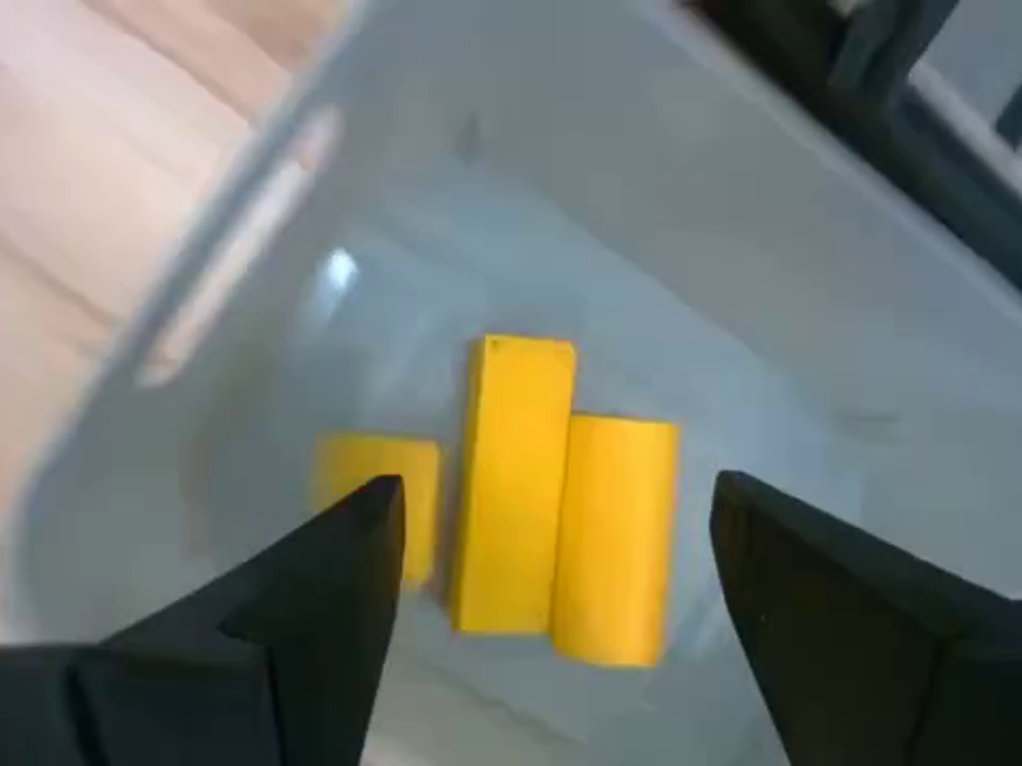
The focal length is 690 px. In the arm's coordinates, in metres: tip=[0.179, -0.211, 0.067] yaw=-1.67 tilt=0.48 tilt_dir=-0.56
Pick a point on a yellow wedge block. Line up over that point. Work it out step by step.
Yellow wedge block: pixel (360, 456)
Going straight down, the gripper lands at: (485, 481)
Error right in the image ≈ -0.029 m
Error up in the image ≈ 0.006 m
Image right, in the arm's axes = (cos(yaw), sin(yaw)) = (cos(-1.67), sin(-1.67)) = (-0.099, -0.995)
Image up, in the arm's axes = (-sin(yaw), cos(yaw)) = (0.995, -0.099)
Move = error right · image right + error up · image up = -0.029 · (-0.099, -0.995) + 0.006 · (0.995, -0.099) = (0.009, 0.028) m
New position = tip + move = (0.179, -0.211) + (0.009, 0.028) = (0.188, -0.183) m
Distance to move = √(0.009² + 0.028²) = 0.029 m
Already lined up (within 0.02 m)? 0.029 ≥ 0.02, so no
